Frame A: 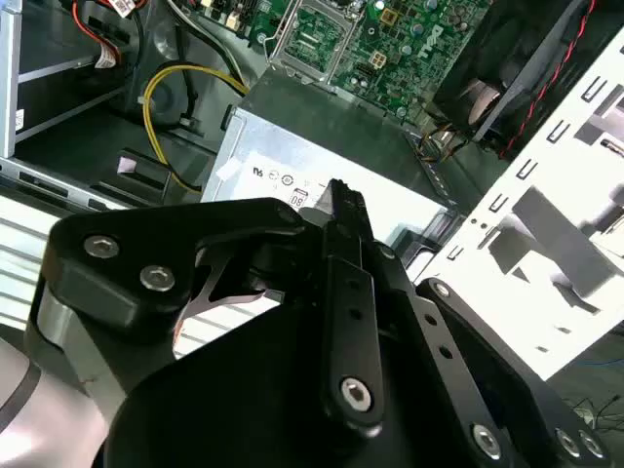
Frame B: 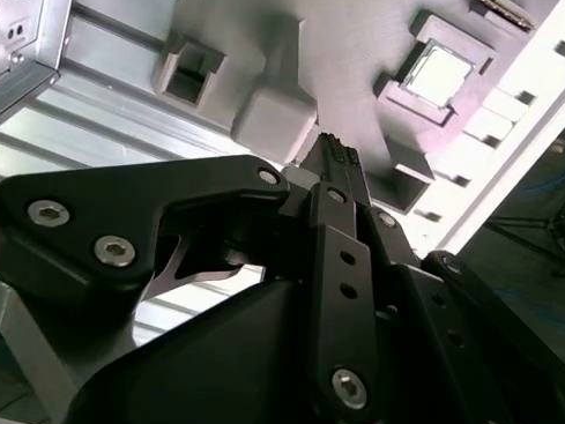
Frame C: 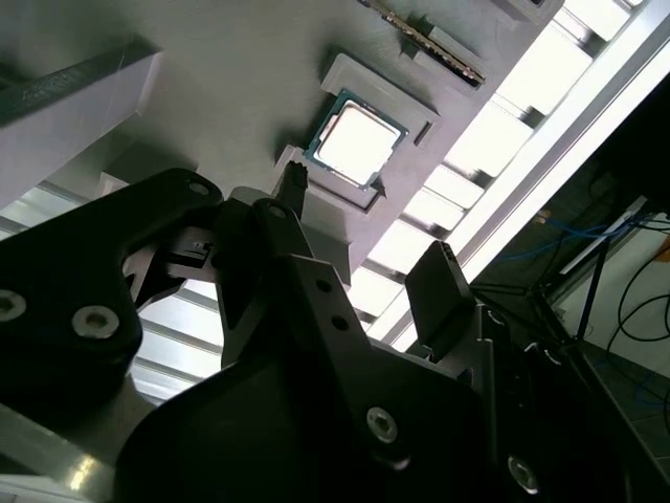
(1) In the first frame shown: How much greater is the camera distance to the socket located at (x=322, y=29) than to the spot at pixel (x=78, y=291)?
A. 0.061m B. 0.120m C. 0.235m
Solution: C
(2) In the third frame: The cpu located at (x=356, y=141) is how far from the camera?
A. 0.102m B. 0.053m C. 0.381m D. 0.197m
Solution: D
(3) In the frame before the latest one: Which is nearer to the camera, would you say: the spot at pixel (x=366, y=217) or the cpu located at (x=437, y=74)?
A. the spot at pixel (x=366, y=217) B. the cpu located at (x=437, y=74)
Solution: A
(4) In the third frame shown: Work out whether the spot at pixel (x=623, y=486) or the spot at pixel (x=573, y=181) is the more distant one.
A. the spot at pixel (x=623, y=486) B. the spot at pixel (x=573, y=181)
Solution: B
